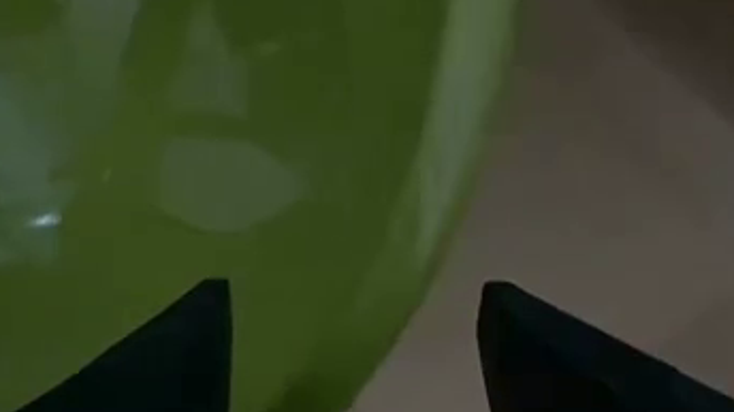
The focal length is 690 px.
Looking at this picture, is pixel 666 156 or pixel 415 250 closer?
pixel 415 250

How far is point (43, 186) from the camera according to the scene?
0.17m

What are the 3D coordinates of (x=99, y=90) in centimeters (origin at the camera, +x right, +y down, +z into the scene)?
(-7.0, -3.0, 17.2)

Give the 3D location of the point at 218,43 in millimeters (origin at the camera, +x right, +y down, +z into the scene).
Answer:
(-37, -40, 167)

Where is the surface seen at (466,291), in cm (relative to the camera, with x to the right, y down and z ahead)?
(2.4, 2.1, 17.3)

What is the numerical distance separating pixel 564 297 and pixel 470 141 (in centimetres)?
8.2

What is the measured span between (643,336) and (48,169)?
0.15 metres

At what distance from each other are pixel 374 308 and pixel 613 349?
0.03m

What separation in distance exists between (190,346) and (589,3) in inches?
5.02

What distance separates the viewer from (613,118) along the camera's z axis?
0.16 meters

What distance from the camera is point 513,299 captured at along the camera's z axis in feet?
0.32

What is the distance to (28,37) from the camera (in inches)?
6.69

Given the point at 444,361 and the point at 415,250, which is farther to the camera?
the point at 444,361

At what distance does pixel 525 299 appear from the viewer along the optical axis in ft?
0.32

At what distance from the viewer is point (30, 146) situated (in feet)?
0.56

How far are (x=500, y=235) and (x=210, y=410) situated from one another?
0.10 meters

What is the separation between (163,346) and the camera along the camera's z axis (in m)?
0.08

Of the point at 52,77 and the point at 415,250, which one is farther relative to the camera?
the point at 52,77

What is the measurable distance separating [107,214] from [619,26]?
13.0 centimetres

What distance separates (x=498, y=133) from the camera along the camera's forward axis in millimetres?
170

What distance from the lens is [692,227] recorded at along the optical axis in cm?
15.7
